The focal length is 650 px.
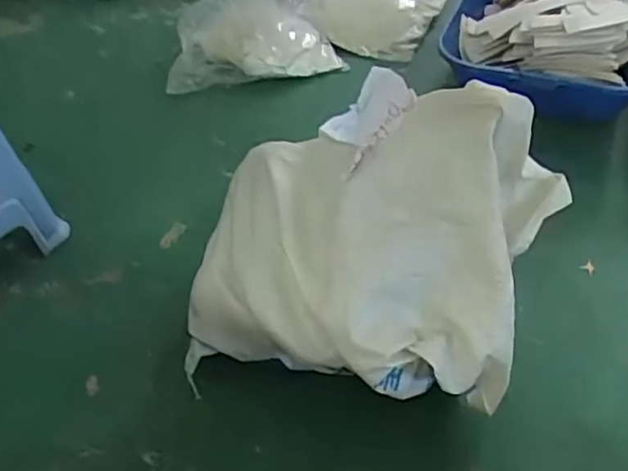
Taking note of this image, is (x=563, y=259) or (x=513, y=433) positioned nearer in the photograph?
(x=513, y=433)

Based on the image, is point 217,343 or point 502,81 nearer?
point 217,343

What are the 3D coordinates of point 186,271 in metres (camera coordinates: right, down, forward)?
(-0.251, 0.072, 1.290)

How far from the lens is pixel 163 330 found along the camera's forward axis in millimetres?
1191

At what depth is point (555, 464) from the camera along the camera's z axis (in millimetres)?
967

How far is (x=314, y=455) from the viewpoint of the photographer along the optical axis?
967 millimetres

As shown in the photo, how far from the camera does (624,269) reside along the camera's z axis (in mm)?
1203

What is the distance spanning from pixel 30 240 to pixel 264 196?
1.849ft

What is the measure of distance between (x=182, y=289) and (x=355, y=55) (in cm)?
81.0

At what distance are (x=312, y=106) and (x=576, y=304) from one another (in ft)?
2.468

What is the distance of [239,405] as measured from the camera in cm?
101.5

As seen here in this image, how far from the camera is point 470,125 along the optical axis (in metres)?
0.814

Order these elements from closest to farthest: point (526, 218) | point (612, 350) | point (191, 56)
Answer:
point (526, 218)
point (612, 350)
point (191, 56)

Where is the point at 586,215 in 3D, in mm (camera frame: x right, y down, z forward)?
(531, -39, 1238)

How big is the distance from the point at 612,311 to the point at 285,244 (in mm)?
656

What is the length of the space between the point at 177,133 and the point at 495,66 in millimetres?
734

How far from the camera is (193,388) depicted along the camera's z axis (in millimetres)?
1044

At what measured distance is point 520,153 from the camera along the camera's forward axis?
85.2 centimetres

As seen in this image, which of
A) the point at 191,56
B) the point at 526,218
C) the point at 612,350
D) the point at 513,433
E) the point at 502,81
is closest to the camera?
the point at 526,218

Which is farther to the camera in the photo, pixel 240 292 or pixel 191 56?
pixel 191 56

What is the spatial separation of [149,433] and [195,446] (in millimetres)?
83

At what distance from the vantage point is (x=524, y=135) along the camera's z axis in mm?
827

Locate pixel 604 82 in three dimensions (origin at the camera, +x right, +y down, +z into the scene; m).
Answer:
(0.629, -0.331, 1.371)
